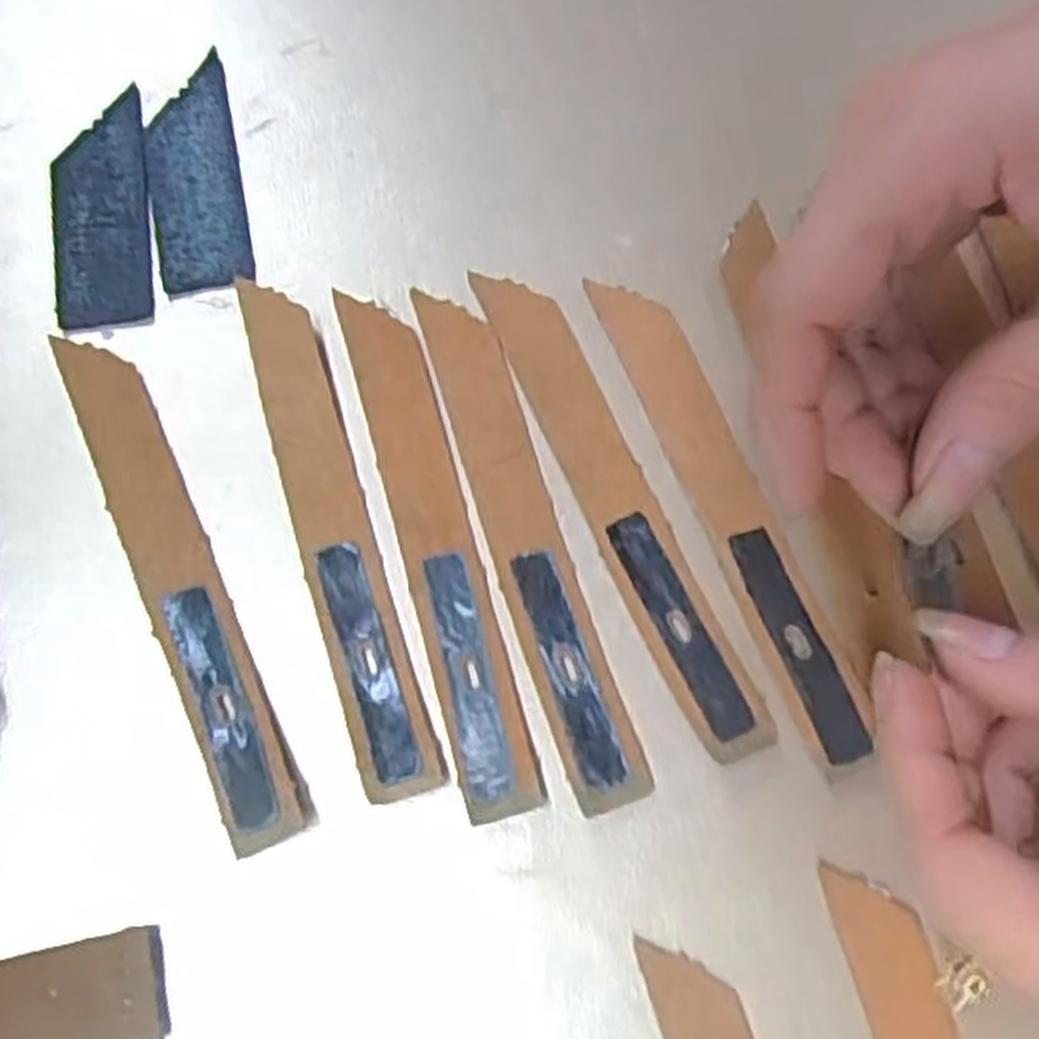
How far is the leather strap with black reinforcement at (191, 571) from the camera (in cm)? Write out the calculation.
Edges: (95, 347), (277, 844)
Actual size ≈ 11.7 cm
Apparent size = √((277 - 95)² + (844 - 347)²) = 529 px
Focal length ≈ 1030 px
Depth = focal length × actual size / apparent size = 1030 × 11.7 / 529 = 22.8 cm
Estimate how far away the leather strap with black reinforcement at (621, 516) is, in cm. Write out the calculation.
Edges: (501, 280), (747, 756)
Actual size ≈ 12.2 cm
Apparent size = √((747 - 501)² + (756 - 280)²) = 536 px
Depth = focal length × actual size / apparent size = 1030 × 12.2 / 536 = 23.4 cm
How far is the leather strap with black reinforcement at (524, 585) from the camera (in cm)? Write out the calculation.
Edges: (440, 299), (620, 808)
Actual size ≈ 12.2 cm
Apparent size = √((620 - 440)² + (808 - 299)²) = 540 px
Depth = focal length × actual size / apparent size = 1030 × 12.2 / 540 = 23.3 cm
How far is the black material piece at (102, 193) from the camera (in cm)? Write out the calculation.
Edges: (131, 84), (142, 322)
Actual size ≈ 5.9 cm
Apparent size = √((142 - 131)² + (322 - 84)²) = 238 px
Depth = focal length × actual size / apparent size = 1030 × 5.9 / 238 = 25.5 cm
